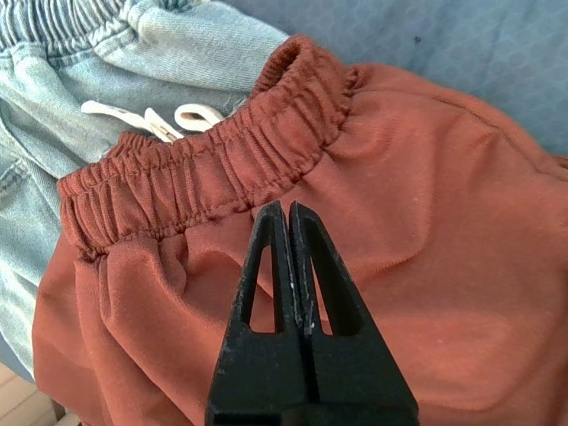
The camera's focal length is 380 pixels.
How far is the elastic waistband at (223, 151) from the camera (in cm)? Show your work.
Real size ≈ 14.9 cm
Edges: (69, 240), (355, 76)
Size in pixels = √((355 - 69)² + (240 - 76)²) = 330 px
Distance from the camera = focal length × real size / size in pixels = 380 × 14.9 / 330 = 17.2 cm
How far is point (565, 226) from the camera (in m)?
0.153
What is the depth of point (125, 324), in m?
0.159
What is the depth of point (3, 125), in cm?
26.4
